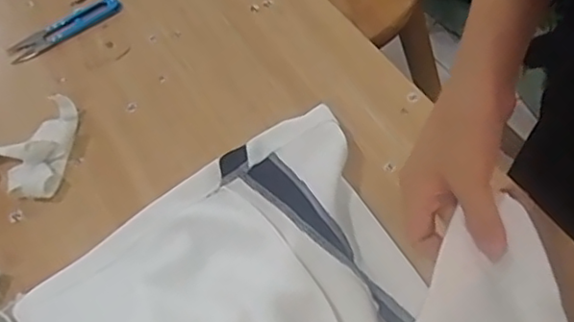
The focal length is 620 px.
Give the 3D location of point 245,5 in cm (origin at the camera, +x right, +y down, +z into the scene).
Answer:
(-4.3, -16.2, 64.1)

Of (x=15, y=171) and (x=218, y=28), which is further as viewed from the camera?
(x=218, y=28)

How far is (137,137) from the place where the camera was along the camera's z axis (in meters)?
0.580

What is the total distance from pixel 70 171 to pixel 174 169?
0.292 ft

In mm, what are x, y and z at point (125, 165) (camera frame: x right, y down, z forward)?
(-141, 3, 570)

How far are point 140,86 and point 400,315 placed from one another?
0.323 metres

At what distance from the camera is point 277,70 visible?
0.599 metres

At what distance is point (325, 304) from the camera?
0.451 meters

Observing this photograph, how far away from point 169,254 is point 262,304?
89 millimetres

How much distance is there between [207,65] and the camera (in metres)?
0.612

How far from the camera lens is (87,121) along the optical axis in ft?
1.914

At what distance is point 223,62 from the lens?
0.612 metres

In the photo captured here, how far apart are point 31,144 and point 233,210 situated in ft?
0.626

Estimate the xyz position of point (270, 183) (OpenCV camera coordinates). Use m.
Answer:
(-0.013, 0.018, 0.521)

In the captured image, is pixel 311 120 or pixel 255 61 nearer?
pixel 311 120

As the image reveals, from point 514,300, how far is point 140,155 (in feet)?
1.116

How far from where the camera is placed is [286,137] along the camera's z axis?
0.523m

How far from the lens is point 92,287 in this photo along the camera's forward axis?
1.604ft

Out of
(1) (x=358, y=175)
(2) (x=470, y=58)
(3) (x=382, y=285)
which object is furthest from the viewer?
(1) (x=358, y=175)

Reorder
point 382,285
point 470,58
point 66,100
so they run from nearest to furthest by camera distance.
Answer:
point 470,58 < point 382,285 < point 66,100

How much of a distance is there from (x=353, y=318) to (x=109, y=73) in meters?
0.337

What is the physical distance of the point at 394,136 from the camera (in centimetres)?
52.7

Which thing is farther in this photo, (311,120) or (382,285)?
(311,120)
